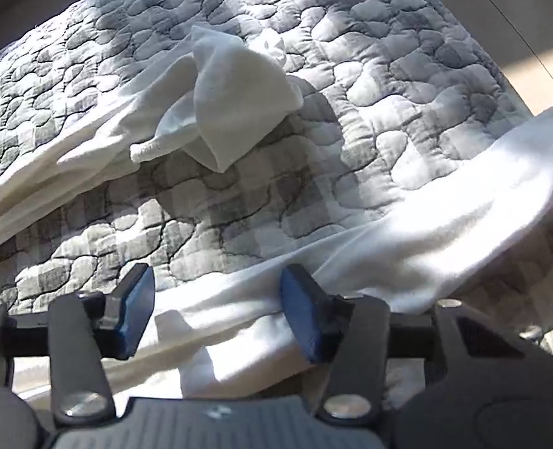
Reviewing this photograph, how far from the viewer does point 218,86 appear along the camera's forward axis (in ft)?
0.592

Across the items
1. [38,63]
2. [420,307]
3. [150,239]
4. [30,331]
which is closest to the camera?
[30,331]

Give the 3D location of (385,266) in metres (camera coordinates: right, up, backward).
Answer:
(0.035, -0.014, -0.142)

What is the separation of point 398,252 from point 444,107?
8.2 centimetres

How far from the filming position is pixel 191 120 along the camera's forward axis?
19.2 centimetres

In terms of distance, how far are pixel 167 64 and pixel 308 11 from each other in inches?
3.29

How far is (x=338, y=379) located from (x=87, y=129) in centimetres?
18.7

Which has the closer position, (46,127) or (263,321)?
(263,321)

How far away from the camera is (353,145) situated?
189 millimetres

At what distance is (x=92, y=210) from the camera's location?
209mm

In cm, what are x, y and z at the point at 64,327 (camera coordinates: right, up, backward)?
(-4.1, -2.1, -8.0)

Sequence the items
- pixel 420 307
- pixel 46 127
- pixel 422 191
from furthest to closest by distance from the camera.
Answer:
pixel 46 127, pixel 422 191, pixel 420 307

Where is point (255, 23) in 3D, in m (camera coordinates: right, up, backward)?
(-0.010, 0.111, -0.232)

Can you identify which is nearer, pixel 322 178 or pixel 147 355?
pixel 147 355

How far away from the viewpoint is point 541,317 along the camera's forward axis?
14.3cm

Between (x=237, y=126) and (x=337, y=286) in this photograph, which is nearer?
(x=337, y=286)

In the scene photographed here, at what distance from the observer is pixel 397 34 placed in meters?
0.205

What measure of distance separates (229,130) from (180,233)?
0.049m

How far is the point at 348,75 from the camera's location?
0.207 m

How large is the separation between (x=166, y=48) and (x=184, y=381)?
188 mm

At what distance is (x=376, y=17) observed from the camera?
0.702ft

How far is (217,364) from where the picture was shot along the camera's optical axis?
14.8 centimetres

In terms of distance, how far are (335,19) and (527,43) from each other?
2.009 feet
